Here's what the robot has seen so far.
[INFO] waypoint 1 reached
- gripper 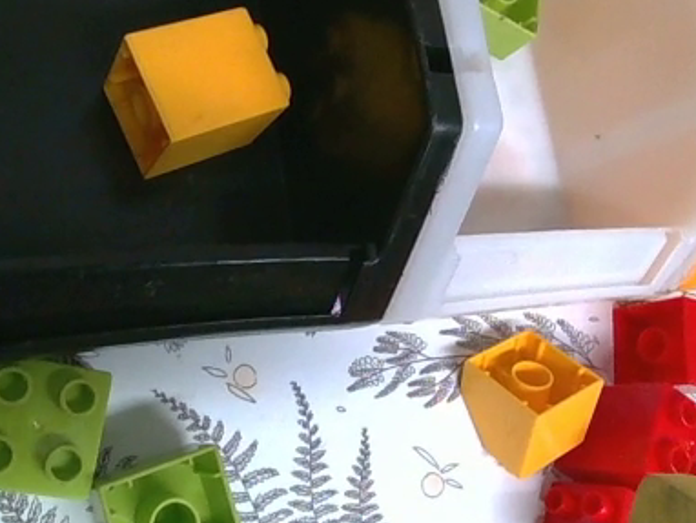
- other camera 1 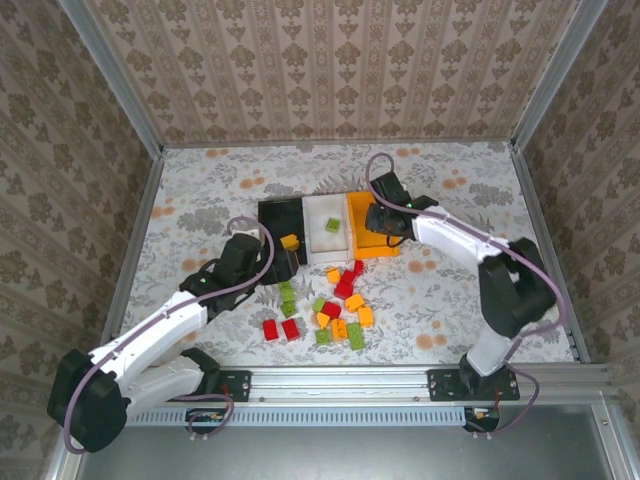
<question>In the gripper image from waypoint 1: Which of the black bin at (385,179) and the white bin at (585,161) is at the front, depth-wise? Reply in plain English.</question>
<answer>Closer: the black bin</answer>
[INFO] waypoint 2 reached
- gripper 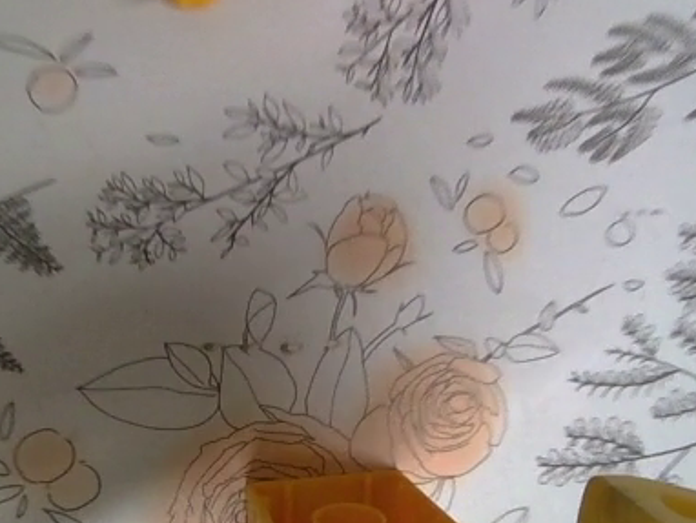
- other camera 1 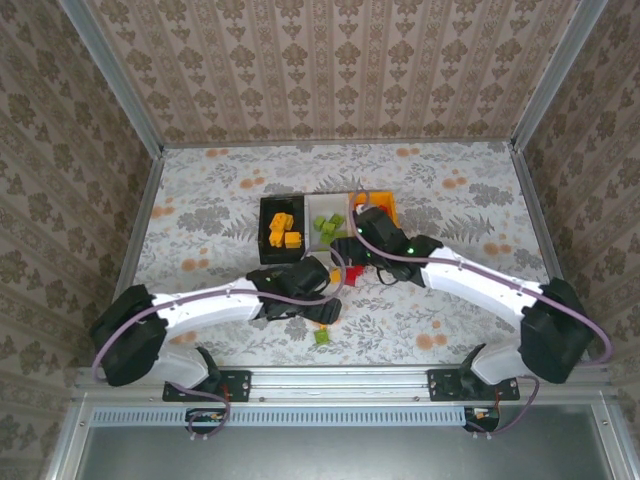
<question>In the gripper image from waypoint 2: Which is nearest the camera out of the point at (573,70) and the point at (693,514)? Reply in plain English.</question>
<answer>The point at (693,514) is closer.</answer>
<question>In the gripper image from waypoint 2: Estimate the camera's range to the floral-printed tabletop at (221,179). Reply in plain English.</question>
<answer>Its depth is about 132 millimetres.</answer>
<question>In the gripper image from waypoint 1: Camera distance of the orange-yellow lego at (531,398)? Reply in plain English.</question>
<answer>237 millimetres, roughly.</answer>
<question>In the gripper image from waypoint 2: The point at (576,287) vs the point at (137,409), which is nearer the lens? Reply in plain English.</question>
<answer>The point at (137,409).</answer>
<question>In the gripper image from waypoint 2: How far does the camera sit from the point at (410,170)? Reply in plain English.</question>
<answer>The camera is 144 millimetres from the point at (410,170).</answer>
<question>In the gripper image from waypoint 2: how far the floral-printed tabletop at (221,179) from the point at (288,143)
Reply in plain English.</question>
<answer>The distance is about 15 millimetres.</answer>
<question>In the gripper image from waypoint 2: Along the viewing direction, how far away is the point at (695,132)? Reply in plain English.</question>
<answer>Somewhere near 164 millimetres.</answer>
